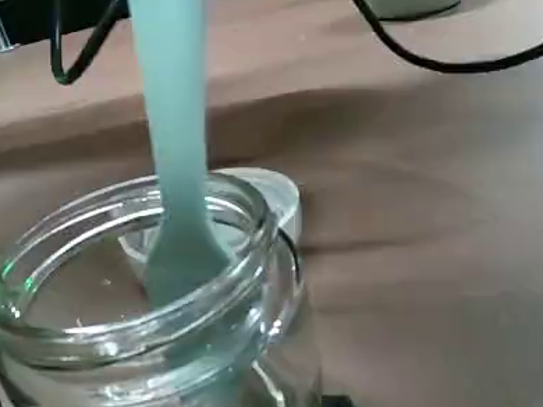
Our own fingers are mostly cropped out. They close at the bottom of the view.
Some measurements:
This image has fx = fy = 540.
> gripper-frame offset to the green IKEA spoon at column 169, row 85?
A. right by 0.1 in, then down by 3.4 in, then back by 0.6 in
B. right by 0.1 in, then up by 3.4 in, then back by 0.6 in
B
